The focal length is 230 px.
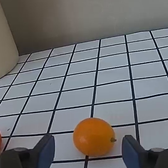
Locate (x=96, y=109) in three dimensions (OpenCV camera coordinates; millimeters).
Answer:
(14, 29, 261)

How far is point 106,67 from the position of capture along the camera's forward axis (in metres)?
0.336

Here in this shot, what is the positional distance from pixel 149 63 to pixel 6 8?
31.2 cm

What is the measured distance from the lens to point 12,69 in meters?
0.419

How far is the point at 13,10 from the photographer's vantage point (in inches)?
17.77

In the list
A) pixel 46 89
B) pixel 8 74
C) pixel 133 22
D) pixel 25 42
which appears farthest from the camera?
pixel 25 42

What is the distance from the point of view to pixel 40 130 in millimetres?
254

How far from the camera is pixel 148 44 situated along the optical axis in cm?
36.6

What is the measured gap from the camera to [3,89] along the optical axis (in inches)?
14.22

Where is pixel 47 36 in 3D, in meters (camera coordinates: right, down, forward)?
(-0.074, -0.098, 0.472)

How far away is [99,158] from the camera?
0.200 meters

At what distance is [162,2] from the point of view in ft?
1.332

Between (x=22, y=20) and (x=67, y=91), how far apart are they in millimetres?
232

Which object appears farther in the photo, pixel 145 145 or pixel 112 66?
pixel 112 66

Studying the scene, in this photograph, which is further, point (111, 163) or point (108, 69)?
point (108, 69)

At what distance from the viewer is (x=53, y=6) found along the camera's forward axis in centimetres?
43.9

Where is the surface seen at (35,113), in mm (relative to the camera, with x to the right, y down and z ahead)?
(-60, 36, 285)

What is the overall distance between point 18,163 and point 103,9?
0.393 meters

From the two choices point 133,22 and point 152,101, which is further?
point 133,22

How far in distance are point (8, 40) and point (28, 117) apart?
18.3cm

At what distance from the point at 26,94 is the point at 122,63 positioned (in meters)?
0.146

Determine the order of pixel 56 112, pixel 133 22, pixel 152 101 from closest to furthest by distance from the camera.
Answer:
pixel 152 101 < pixel 56 112 < pixel 133 22

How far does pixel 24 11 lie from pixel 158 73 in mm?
301
